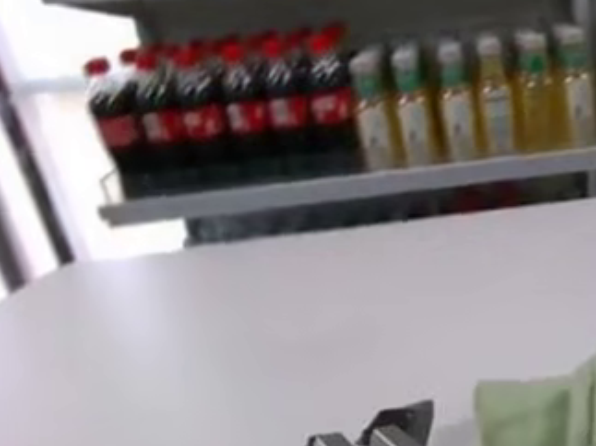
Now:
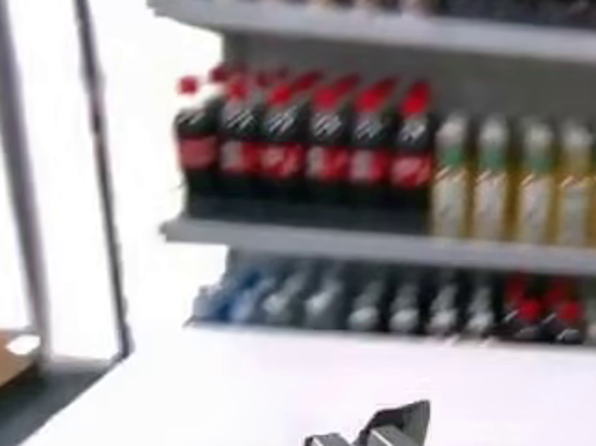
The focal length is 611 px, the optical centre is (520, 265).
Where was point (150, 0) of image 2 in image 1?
out of view
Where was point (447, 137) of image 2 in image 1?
[359, 68]
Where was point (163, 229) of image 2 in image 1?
[102, 212]
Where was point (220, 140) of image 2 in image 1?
[138, 115]
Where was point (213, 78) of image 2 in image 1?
[125, 59]
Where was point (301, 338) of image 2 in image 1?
[193, 251]
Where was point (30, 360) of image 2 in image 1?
hidden
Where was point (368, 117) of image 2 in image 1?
[277, 63]
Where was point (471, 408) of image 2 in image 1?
[342, 273]
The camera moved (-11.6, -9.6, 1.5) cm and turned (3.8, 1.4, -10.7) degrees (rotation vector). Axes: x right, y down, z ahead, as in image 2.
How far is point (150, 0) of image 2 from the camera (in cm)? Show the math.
Same point in image 1: out of view, so can't triangulate
Estimated depth ≈ 94.3 cm
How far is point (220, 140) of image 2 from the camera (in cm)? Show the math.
Same point in image 1: (138, 115)
Lens distortion: small
Without the rotation = (138, 115) rotated by (-3.8, -1.4, 10.7) degrees = (155, 86)
Shift in x = 155 - 220 = -65 px
Pixels from centre = 155 - 520 = -365 px
Depth = (focal length × move right - pixels from centre × move ahead) / shift = (611 × (-11.6) - (-365) × 1.5) / (-65) = (-7087.6 - (-547.5)) / (-65) = -6540.1 / (-65) = 100.6 cm
